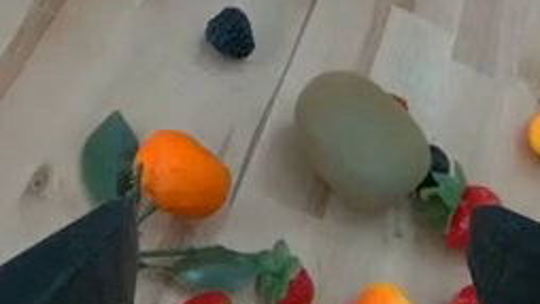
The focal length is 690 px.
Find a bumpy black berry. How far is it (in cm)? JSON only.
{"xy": [230, 28], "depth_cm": 35.7}
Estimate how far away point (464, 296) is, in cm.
31.6
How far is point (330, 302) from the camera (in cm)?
31.4
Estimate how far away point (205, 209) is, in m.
0.292
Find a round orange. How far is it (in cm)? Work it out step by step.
Pixel: (183, 171)
Endpoints: (145, 141), (216, 212)
Size in the image = sqrt((216 - 145)**2 + (212 - 141)**2) = 100 px
Physical size ~ 4.2 cm
Distance from the camera = focal length * physical size / size in the image = 690 * 4.2 / 100 = 29.0 cm
